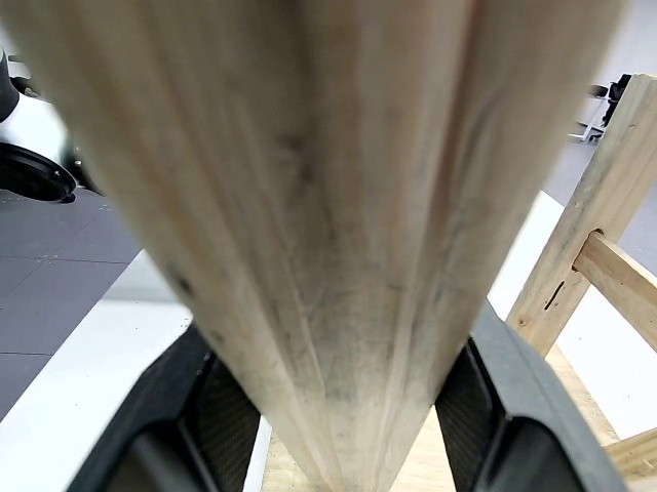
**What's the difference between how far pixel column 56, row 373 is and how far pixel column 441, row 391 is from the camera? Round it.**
15 centimeters

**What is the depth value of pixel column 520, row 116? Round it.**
4 centimeters

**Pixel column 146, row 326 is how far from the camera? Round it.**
27 centimeters

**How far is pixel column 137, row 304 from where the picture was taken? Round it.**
28 centimeters

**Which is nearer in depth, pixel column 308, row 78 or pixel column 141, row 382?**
pixel column 308, row 78

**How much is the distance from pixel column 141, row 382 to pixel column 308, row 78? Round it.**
6 centimeters

